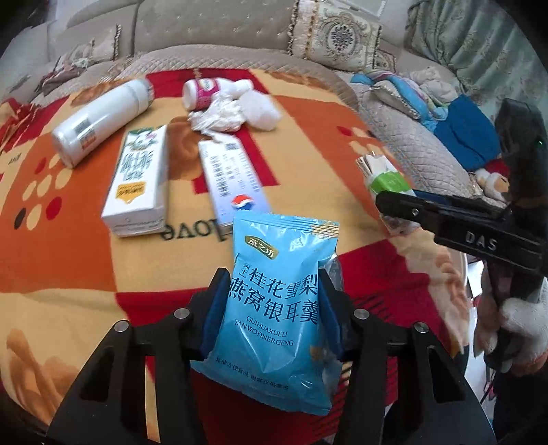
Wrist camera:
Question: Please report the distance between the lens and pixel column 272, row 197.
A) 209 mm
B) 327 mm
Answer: A) 209 mm

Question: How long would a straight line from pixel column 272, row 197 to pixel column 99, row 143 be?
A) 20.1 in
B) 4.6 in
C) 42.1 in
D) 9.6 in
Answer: D) 9.6 in

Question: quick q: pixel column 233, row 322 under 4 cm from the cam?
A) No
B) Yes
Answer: A) No

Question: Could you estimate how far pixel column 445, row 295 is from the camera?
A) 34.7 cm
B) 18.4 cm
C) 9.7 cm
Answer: B) 18.4 cm

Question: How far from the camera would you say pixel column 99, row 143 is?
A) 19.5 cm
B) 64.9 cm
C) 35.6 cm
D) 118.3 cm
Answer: A) 19.5 cm

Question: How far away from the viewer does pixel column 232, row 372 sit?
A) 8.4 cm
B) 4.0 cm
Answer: A) 8.4 cm

